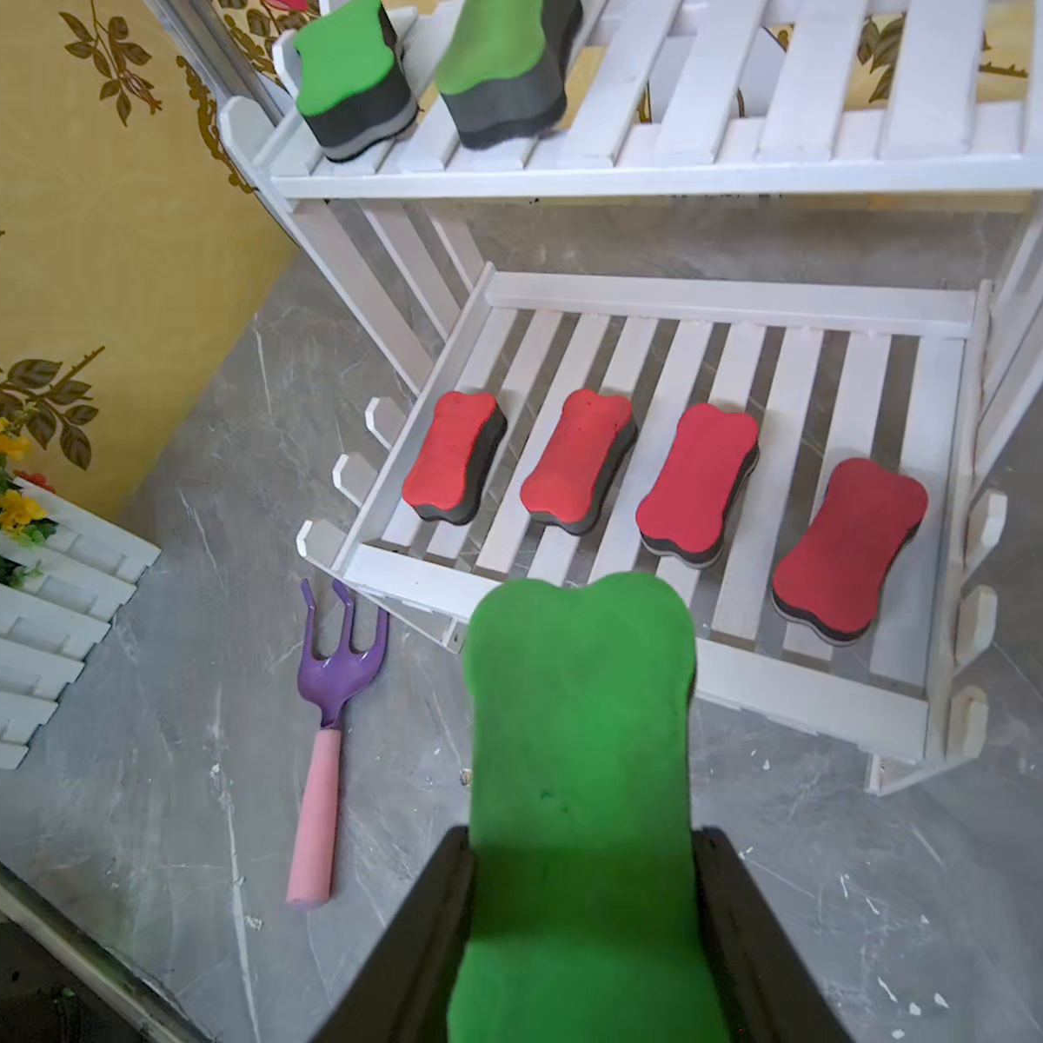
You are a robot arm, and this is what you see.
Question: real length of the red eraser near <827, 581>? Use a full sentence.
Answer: At full length, the red eraser near <827, 581> measures close to 7.3 centimeters.

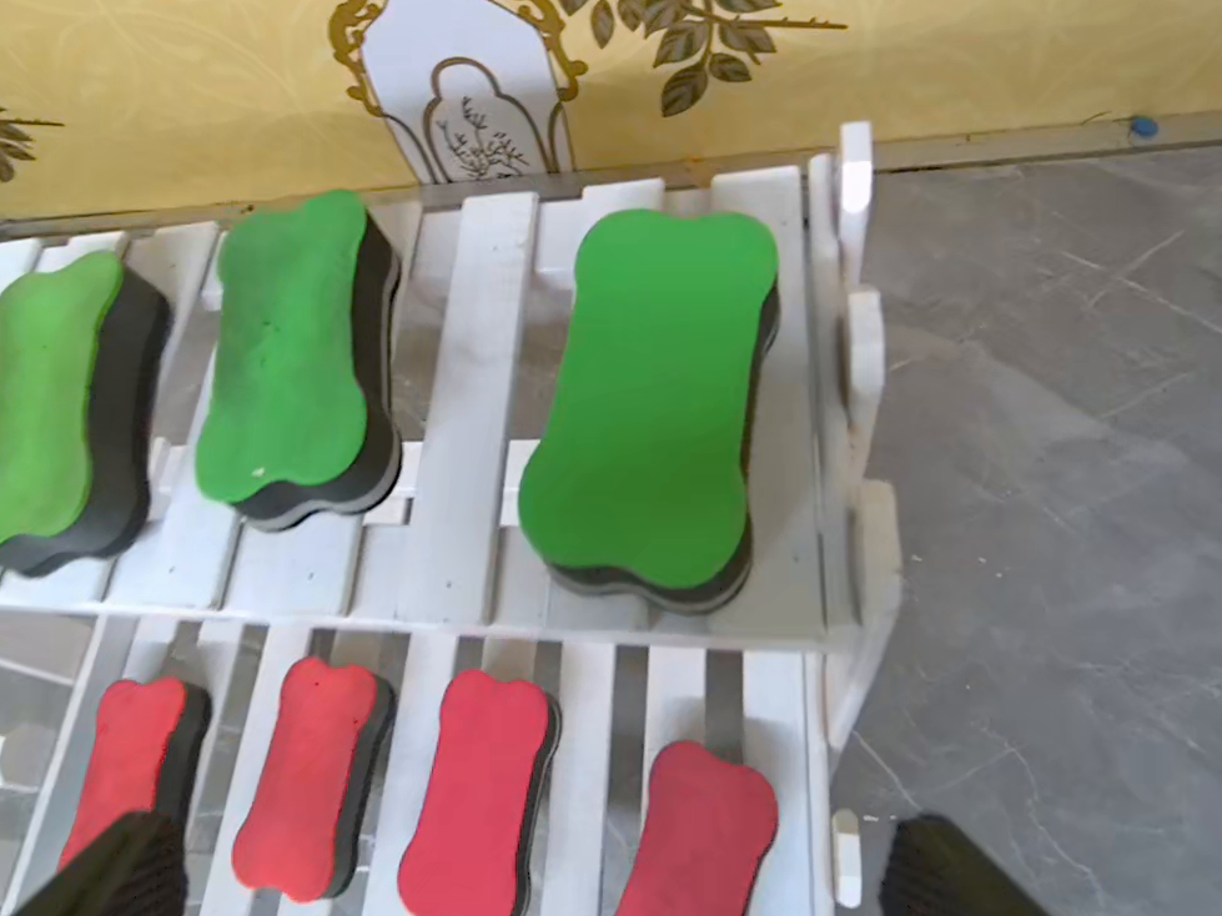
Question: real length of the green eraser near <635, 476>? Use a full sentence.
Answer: At full length, the green eraser near <635, 476> measures close to 7.0 centimeters.

